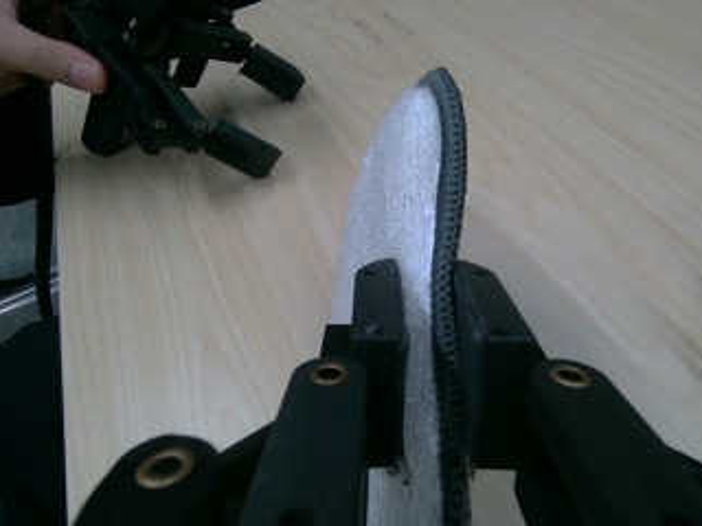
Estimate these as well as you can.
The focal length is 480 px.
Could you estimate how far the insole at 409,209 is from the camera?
4.6 inches.
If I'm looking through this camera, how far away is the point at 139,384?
8.8 inches.
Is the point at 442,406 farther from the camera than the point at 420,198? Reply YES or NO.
NO.
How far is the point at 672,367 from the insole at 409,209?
5.4 inches.
